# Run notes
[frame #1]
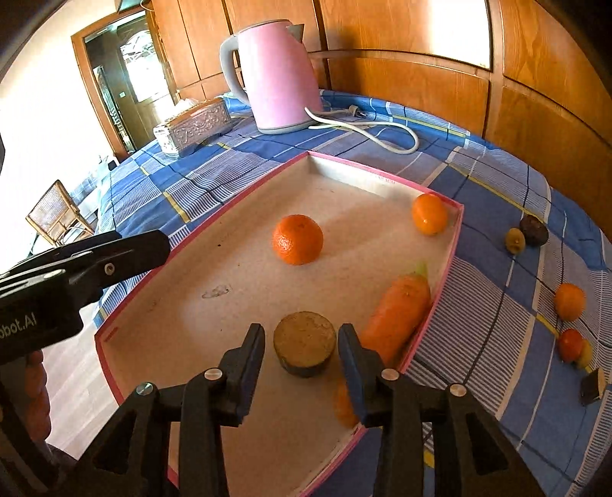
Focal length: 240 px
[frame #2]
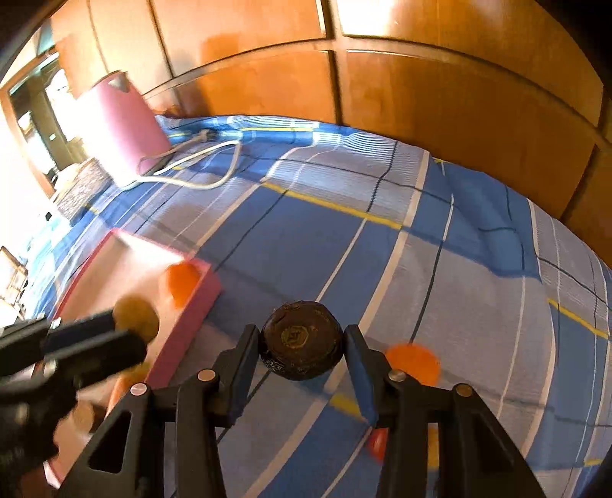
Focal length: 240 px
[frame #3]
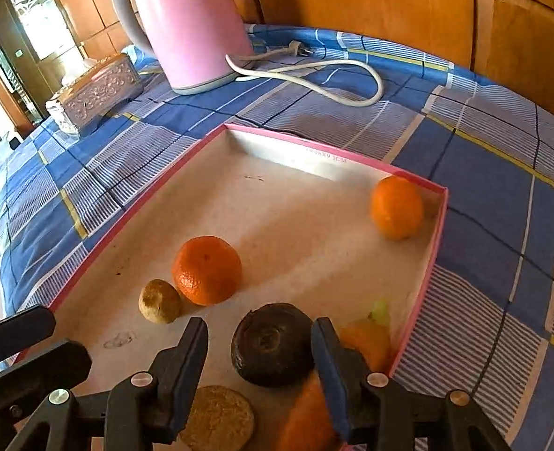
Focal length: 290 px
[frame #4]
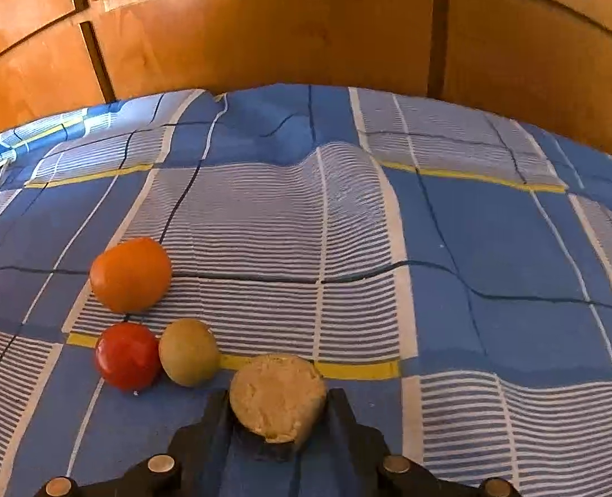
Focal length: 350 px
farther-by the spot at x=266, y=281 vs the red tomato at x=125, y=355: 2 inches.
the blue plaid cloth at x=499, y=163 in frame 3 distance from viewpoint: 8 inches.
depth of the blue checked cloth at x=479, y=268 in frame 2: 7 inches.
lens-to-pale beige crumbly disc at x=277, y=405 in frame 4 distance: 4 inches.
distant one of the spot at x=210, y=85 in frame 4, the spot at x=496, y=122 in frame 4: The spot at x=210, y=85 in frame 4.
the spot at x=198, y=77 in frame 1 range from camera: 30 inches.
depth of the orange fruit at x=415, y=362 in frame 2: 5 inches.
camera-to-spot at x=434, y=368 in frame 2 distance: 4 inches.
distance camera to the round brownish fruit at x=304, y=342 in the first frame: 5 inches.
